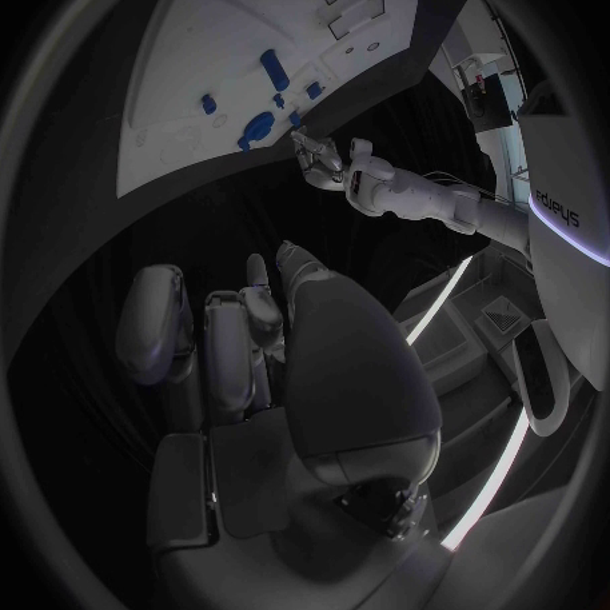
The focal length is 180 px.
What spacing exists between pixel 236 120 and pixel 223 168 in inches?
6.33

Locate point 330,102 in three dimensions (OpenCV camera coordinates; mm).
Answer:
(67, -410, 340)

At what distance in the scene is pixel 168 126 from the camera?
0.410ft

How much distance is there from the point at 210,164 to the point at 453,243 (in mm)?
1587

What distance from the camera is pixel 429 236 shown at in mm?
1076

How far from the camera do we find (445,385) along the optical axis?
6.165ft

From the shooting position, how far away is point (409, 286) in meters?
1.291

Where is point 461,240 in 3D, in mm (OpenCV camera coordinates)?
(1250, -398, 1083)

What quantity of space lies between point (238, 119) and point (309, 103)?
0.592 feet

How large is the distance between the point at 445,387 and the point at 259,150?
2787 mm

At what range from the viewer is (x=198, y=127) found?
0.167 meters

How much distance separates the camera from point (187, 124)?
14.8 centimetres

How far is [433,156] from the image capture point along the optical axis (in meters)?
0.889

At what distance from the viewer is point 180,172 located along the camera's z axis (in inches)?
9.17

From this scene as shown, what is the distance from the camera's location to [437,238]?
108.3cm

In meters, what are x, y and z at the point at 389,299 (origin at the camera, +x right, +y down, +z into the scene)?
(0.659, -0.031, 1.324)
